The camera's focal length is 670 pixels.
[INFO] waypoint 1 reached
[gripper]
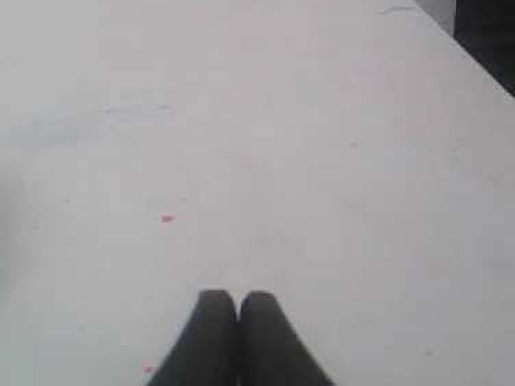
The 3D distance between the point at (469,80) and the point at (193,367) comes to 44.9 centimeters.
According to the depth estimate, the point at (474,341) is 31.4 centimeters from the camera.
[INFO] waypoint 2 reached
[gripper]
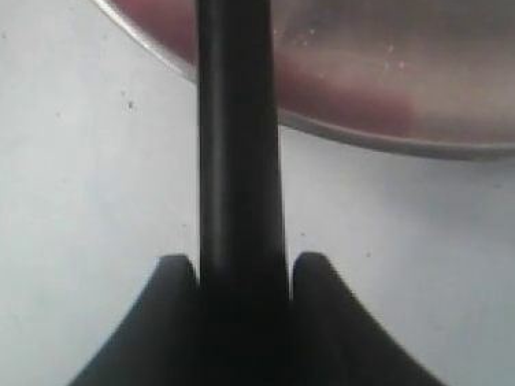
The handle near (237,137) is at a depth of 11.0 centimeters.
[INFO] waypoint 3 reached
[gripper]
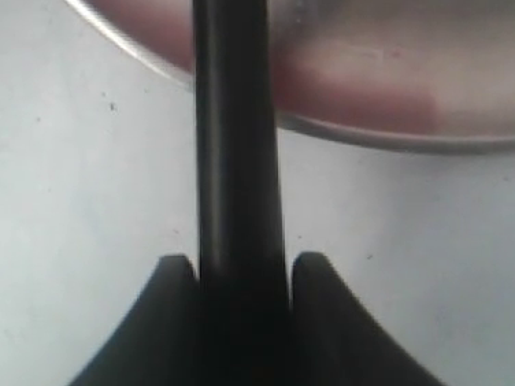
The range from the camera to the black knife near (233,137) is 10.8 centimeters.
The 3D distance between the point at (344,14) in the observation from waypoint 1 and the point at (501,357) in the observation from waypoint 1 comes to 36.3 centimeters.
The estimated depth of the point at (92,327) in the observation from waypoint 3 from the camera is 19.0 centimeters.
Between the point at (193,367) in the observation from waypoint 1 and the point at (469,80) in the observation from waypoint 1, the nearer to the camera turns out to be the point at (193,367) in the observation from waypoint 1.
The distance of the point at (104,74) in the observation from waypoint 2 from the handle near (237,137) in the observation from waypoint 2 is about 9.7 centimeters.
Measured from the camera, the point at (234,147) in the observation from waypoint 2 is 11.0 centimeters away.
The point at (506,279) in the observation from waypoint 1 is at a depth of 34.2 centimeters.
